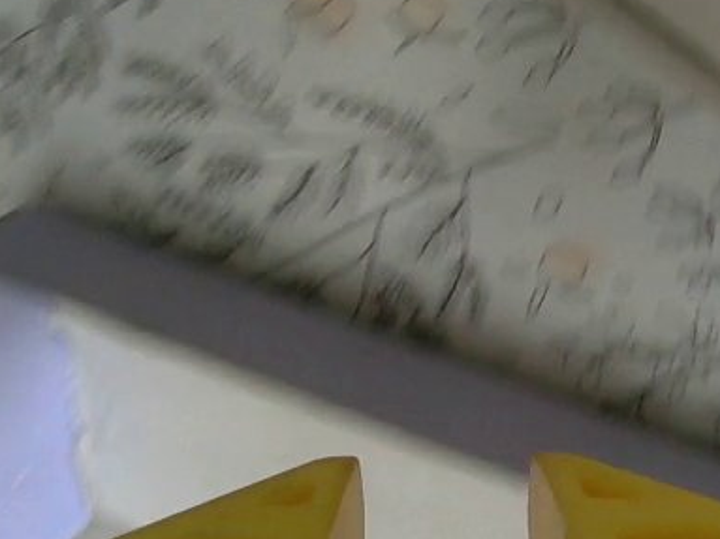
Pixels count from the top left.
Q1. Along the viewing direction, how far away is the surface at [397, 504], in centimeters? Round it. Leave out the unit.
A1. 20

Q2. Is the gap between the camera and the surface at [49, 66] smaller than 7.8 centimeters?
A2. no

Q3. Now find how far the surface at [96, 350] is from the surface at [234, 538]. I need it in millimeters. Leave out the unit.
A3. 147

